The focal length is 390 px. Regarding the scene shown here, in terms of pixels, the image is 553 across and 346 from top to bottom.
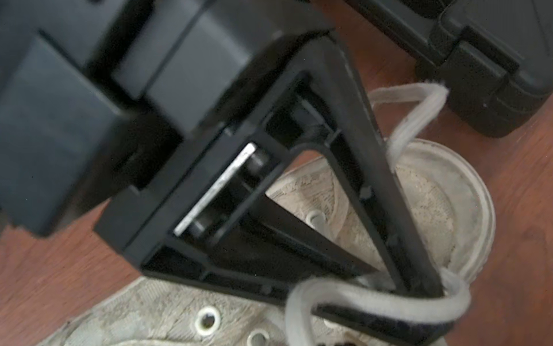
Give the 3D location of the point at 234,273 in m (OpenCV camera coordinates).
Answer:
(-0.009, 0.022, 0.096)

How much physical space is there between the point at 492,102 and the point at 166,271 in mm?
189

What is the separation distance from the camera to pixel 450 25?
0.19 metres

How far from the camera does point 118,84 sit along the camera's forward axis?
2.62 inches

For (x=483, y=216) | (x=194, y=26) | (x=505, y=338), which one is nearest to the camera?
(x=194, y=26)

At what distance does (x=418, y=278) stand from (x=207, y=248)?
0.170 ft

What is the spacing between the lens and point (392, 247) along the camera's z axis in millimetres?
92

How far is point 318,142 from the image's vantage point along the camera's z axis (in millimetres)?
81

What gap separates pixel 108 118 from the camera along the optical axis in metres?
0.07

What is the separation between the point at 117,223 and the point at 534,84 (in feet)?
0.63

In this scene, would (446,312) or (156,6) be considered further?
(446,312)

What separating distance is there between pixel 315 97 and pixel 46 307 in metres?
0.20

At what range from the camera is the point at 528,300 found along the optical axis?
20.1 cm

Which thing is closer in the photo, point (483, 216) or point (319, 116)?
point (319, 116)

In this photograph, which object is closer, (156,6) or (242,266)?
(156,6)

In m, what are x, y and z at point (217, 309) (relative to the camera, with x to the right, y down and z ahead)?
(-0.020, 0.044, 0.142)

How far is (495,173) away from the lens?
0.736 feet

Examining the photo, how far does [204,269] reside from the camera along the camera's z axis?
0.323 ft

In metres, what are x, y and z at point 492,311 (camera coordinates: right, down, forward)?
(0.118, 0.070, 0.201)

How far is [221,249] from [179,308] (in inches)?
2.30

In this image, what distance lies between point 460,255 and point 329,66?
126 millimetres

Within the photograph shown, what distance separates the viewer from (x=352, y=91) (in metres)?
0.08

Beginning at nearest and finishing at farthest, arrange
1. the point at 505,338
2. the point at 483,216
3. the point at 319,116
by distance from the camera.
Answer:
the point at 319,116, the point at 483,216, the point at 505,338
